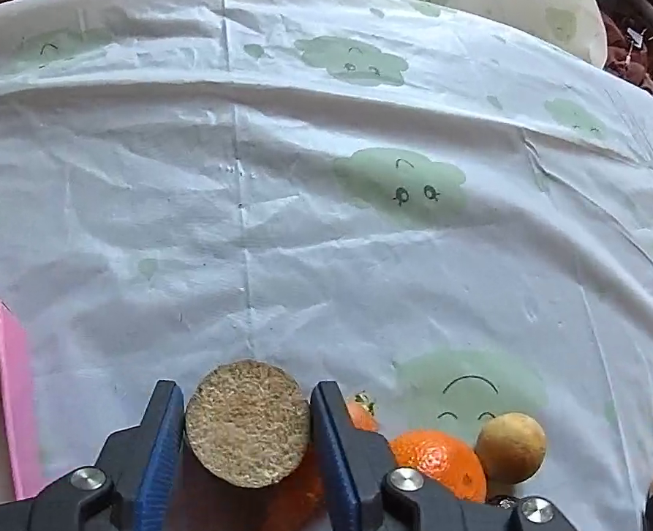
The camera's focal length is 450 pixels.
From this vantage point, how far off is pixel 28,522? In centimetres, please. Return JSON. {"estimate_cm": 5.5}
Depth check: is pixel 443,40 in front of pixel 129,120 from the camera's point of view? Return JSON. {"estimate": false}
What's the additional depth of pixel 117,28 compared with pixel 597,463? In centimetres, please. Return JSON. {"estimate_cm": 3.8}
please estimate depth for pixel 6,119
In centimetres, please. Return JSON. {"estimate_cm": 15.7}
